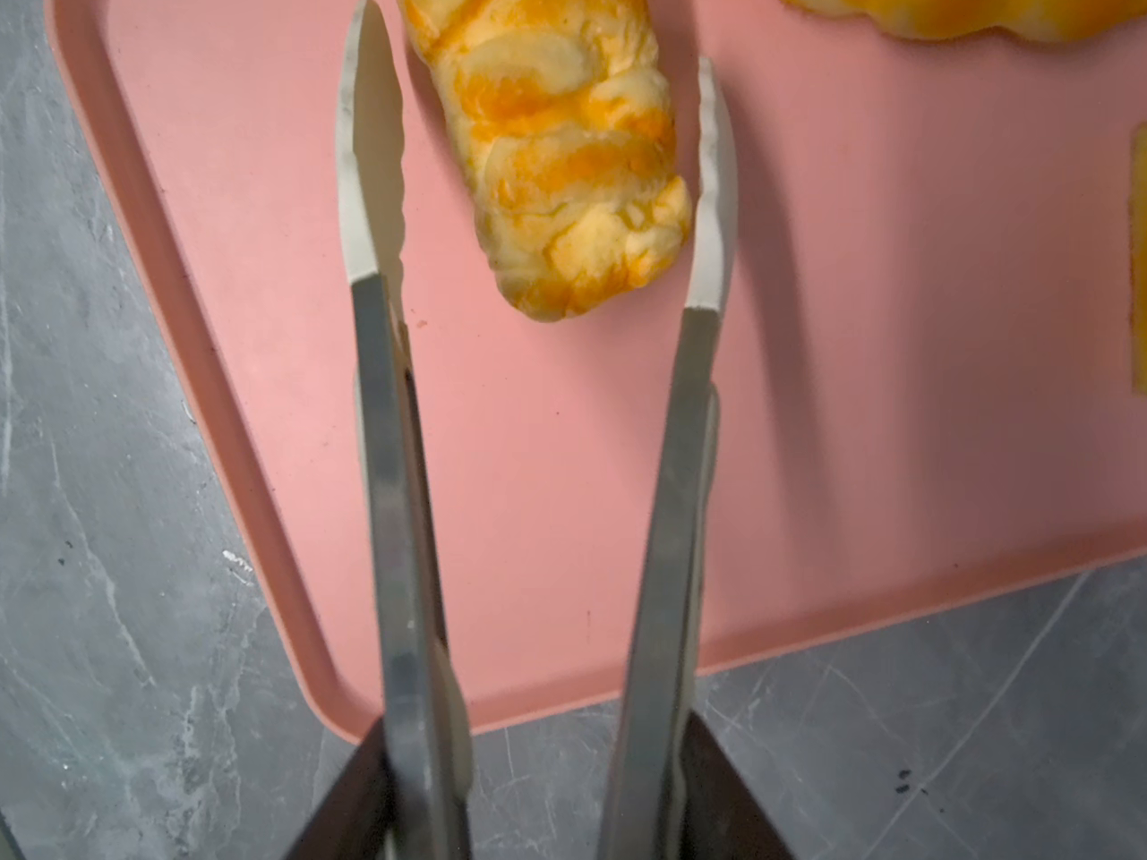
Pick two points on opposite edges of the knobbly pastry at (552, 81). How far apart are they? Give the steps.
Physical size ≈ 5.5 cm
Edge pixels: (443, 108), (657, 57)
Apparent size = √((657 - 443)² + (108 - 57)²) = 220 px
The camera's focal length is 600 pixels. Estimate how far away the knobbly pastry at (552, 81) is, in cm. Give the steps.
Distance from the camera = focal length × physical size / apparent size = 600 × 5.5 / 220 = 15.0 cm
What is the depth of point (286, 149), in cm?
18.5
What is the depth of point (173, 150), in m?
0.183
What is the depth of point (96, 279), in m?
0.194
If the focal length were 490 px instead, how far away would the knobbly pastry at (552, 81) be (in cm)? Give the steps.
Distance from the camera = focal length × physical size / apparent size = 490 × 5.5 / 220 = 12.2 cm
